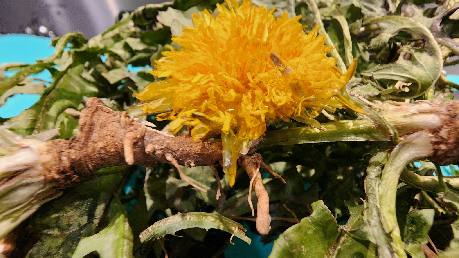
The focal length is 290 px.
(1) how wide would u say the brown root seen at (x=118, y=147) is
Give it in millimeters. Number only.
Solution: 12
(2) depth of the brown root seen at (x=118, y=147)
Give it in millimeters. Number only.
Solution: 67
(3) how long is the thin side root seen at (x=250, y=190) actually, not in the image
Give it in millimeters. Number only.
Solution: 11
